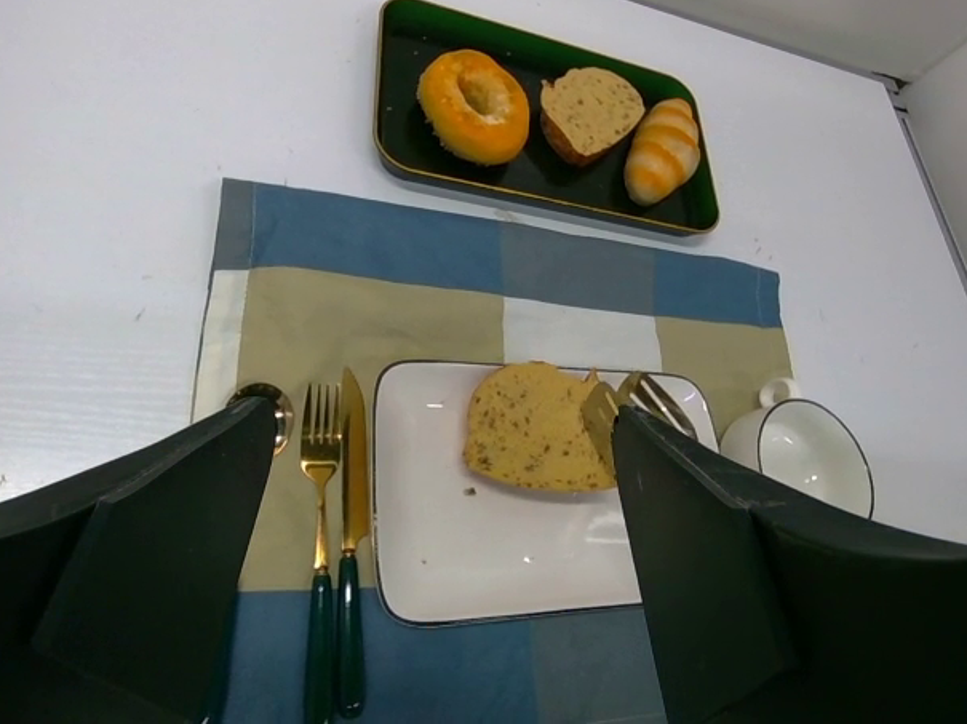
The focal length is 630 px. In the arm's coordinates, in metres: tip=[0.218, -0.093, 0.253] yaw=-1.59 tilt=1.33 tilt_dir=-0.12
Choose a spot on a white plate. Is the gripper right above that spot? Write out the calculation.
White plate: pixel (499, 552)
Spot straight below the gripper: (301, 540)
Gap right in the image: about 0.118 m
Gap up in the image: about -0.003 m
Image right, in the arm's axes = (cos(yaw), sin(yaw)) = (cos(-1.59), sin(-1.59)) = (-0.019, -1.000)
Image up, in the arm's axes = (-sin(yaw), cos(yaw)) = (1.000, -0.019)
Move = gap right * image right + gap up * image up = 0.118 * (-0.019, -1.000) + (-0.003) * (1.000, -0.019) = (-0.005, -0.118) m
Goal = tip + move = (0.218, -0.093) + (-0.005, -0.118) = (0.213, -0.211) m
Length of the move = sqrt((-0.005)^2 + (-0.118)^2) = 0.118 m
Lined up (within 0.02 m)? 0.118 >= 0.02, so no
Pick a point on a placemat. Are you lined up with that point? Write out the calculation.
Placemat: pixel (328, 283)
Spot straight below the gripper: (301, 540)
Gap right in the image: about -0.002 m
Gap up in the image: about 0.160 m
Image right, in the arm's axes = (cos(yaw), sin(yaw)) = (cos(-1.59), sin(-1.59)) = (-0.019, -1.000)
Image up, in the arm's axes = (-sin(yaw), cos(yaw)) = (1.000, -0.019)
Move = gap right * image right + gap up * image up = -0.002 * (-0.019, -1.000) + 0.160 * (1.000, -0.019) = (0.160, -0.001) m
Goal = tip + move = (0.218, -0.093) + (0.160, -0.001) = (0.378, -0.094) m
Length of the move = sqrt(0.160^2 + (-0.001)^2) = 0.160 m
Lined up (within 0.02 m)? 0.160 >= 0.02, so no
